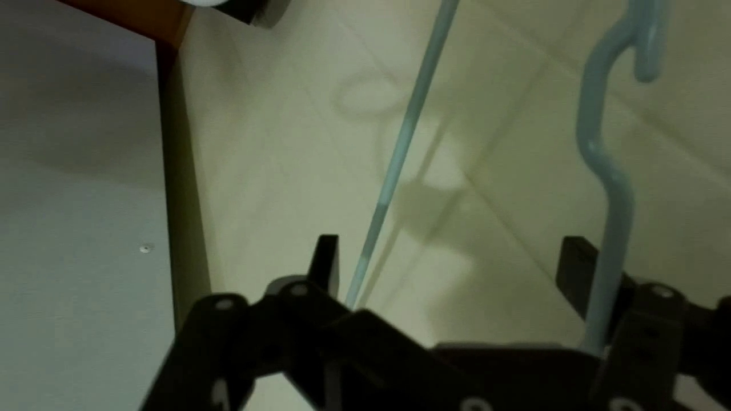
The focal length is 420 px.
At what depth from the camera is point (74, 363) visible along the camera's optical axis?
40.9 cm

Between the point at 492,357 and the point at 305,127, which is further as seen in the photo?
the point at 305,127

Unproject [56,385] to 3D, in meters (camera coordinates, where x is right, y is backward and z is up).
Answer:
(-0.290, -0.390, -0.165)

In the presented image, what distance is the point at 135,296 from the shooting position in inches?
19.32

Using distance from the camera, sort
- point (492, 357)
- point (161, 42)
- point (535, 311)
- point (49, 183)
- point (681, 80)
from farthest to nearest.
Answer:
1. point (161, 42)
2. point (49, 183)
3. point (535, 311)
4. point (681, 80)
5. point (492, 357)

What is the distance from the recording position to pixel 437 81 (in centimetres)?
30.8

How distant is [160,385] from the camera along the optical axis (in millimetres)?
82

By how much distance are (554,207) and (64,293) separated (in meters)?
0.49

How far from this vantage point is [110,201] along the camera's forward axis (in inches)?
22.19

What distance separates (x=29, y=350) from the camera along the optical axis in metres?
0.40

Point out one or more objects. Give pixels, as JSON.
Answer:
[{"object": "sloping shoulder", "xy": [619, 212]}]

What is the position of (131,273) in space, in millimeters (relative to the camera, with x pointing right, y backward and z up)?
(-287, -508, -80)

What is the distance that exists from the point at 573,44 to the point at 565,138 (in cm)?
5.3

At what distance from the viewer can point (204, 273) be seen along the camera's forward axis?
0.62 m

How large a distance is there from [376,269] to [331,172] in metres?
0.12

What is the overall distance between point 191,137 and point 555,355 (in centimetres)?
81.1

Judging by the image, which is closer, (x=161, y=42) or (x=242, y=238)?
(x=242, y=238)

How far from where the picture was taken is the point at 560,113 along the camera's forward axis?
0.23 meters
